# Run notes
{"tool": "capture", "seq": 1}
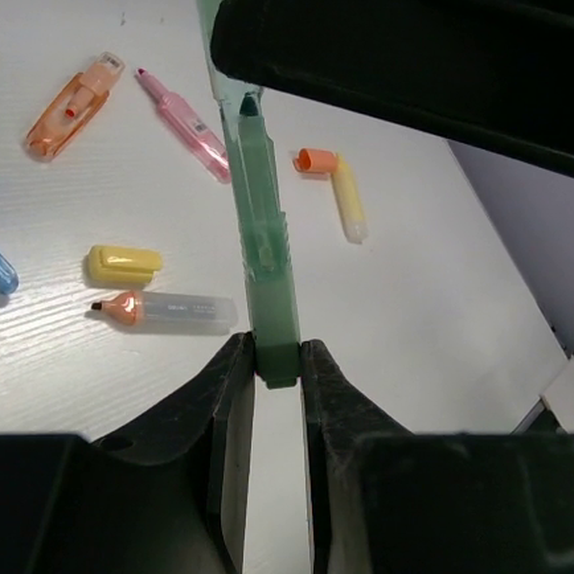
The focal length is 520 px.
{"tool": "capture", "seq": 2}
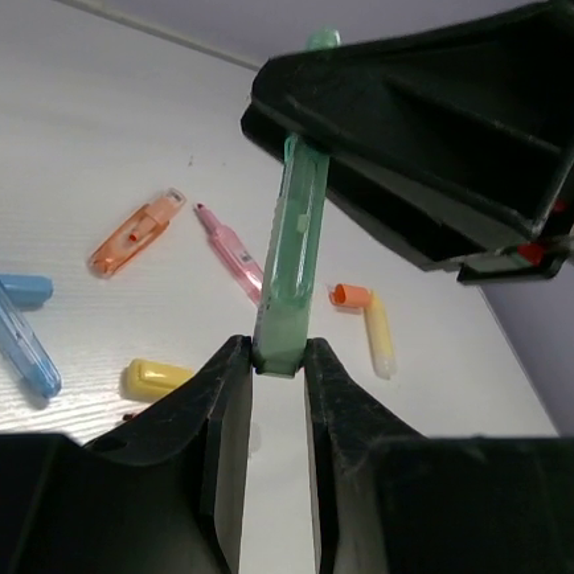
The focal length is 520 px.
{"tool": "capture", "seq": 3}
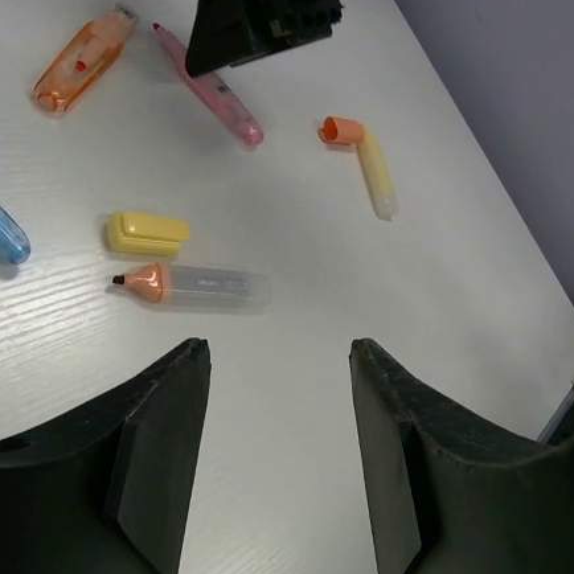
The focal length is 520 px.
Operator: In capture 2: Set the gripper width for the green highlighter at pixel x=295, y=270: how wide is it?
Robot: My estimate is 12 millimetres.
